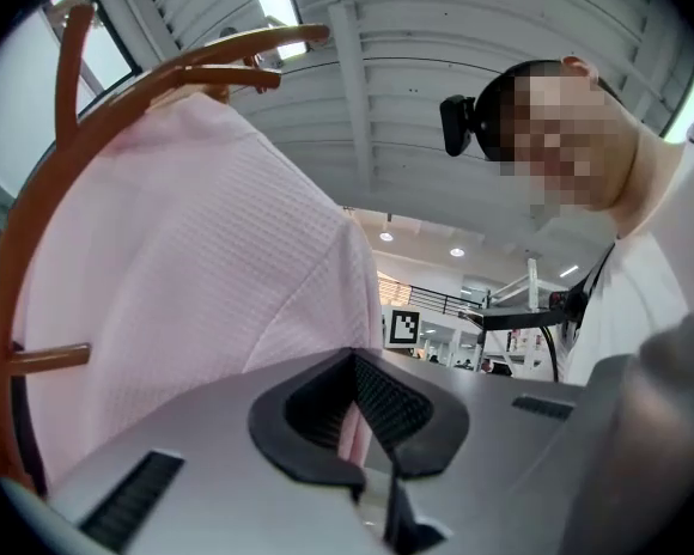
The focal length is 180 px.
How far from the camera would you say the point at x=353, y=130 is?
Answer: 121.0 centimetres.
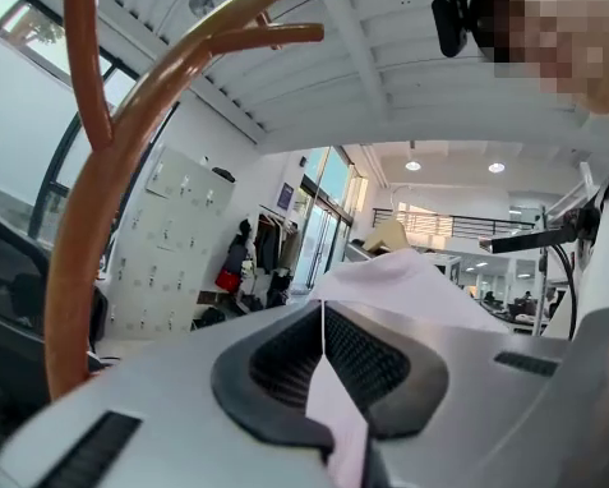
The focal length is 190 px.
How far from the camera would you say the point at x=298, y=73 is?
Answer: 140.0 centimetres.
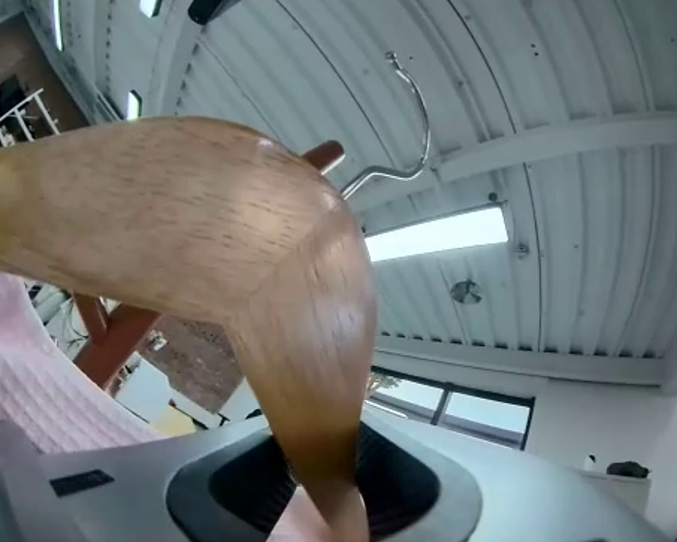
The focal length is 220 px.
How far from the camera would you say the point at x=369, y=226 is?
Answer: 180.5 centimetres.
